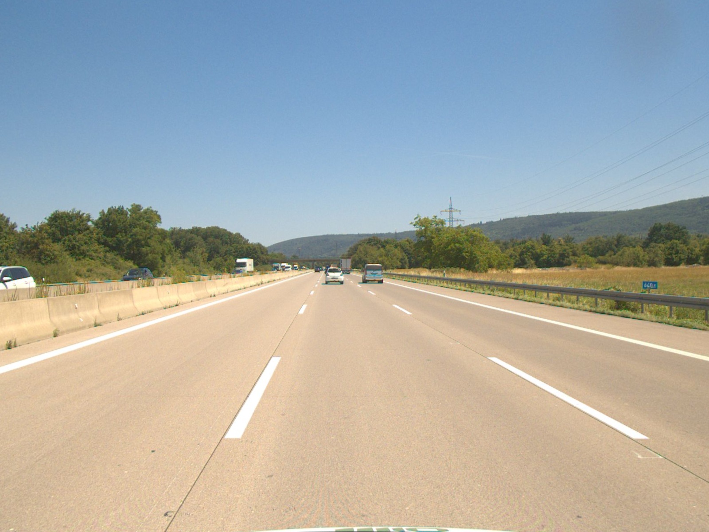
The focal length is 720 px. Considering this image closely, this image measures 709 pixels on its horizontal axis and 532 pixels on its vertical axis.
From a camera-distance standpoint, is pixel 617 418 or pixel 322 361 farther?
pixel 322 361

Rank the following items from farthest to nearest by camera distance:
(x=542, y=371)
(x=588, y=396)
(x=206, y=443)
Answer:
(x=542, y=371)
(x=588, y=396)
(x=206, y=443)

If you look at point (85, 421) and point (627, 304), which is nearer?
point (85, 421)

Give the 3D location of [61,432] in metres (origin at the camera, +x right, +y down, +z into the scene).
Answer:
(-2.75, 1.49, 6.74)

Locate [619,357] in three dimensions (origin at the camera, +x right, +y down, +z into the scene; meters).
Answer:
(4.60, 1.51, 12.41)

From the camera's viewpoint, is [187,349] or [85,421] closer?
[85,421]

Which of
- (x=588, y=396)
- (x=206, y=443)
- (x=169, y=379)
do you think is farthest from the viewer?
(x=169, y=379)

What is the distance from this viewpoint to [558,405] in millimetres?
8116

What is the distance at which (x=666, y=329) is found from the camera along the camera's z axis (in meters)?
18.2

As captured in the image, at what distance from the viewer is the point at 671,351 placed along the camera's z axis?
43.6ft

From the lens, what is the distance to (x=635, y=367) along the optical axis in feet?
36.7

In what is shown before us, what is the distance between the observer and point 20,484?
509cm

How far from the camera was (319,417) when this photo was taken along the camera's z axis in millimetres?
7404

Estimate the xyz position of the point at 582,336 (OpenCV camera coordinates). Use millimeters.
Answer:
(5198, 1519, 16279)

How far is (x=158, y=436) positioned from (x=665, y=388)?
20.8 feet

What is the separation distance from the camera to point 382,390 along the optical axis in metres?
9.01

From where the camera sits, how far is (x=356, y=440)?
6418 millimetres

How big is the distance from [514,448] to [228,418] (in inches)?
113

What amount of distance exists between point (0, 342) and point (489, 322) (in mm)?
12465

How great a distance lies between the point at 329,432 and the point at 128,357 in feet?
21.9

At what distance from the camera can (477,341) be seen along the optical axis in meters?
15.1

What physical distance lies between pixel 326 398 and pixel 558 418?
2690mm

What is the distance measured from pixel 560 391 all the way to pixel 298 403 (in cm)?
335
